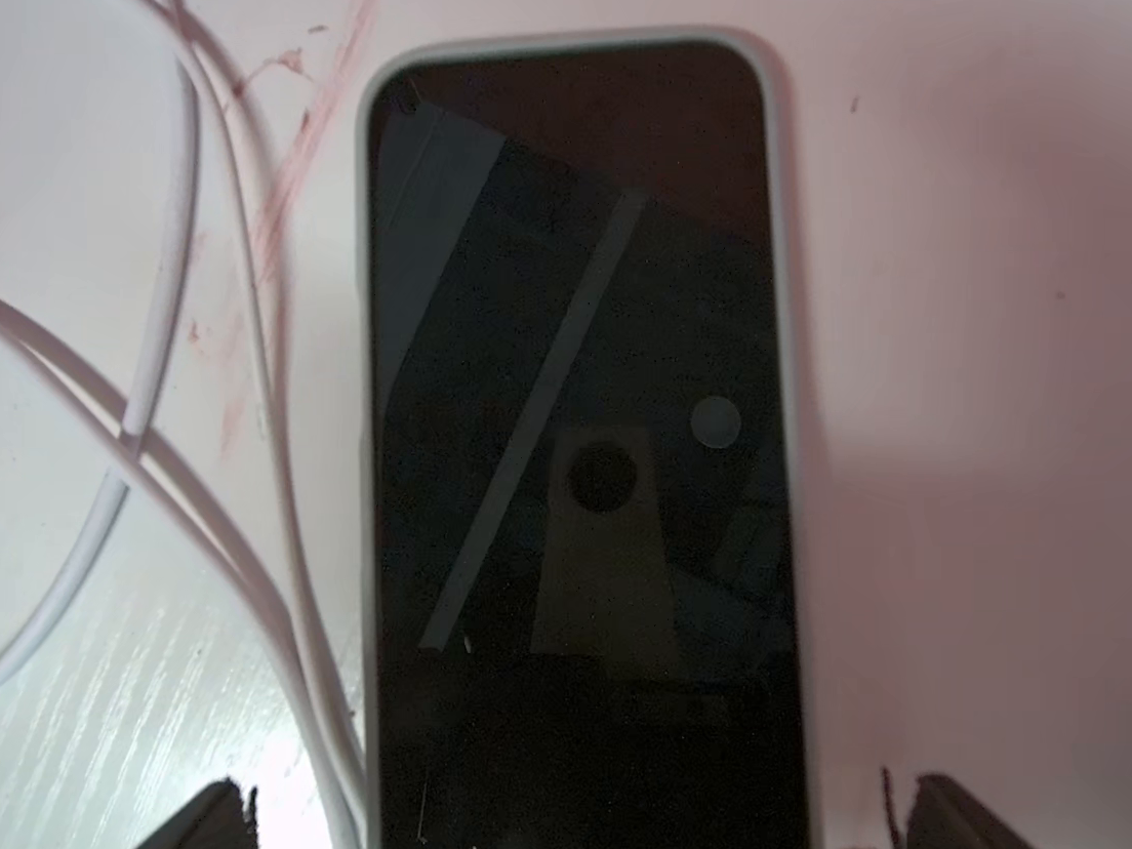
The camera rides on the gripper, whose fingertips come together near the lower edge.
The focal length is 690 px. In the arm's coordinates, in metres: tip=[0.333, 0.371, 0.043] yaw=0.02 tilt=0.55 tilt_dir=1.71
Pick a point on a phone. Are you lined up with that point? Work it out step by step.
Phone: pixel (590, 831)
Spot straight below the gripper: (579, 764)
Error right in the image ≈ 0.002 m
Error up in the image ≈ -0.010 m
Image right, in the arm's axes = (cos(yaw), sin(yaw)) = (cos(0.02), sin(0.02)) = (1.000, 0.020)
Image up, in the arm's axes = (-sin(yaw), cos(yaw)) = (-0.020, 1.000)
Move = error right × image right + error up × image up = 0.002 × (1.000, 0.020) + (-0.010) × (-0.020, 1.000) = (0.002, -0.010) m
Goal = tip + move = (0.333, 0.371) + (0.002, -0.010) = (0.335, 0.361) m
Length of the move = √(0.002² + (-0.010)²) = 0.010 m
Lined up (within 0.02 m)? 0.010 < 0.02, so yes
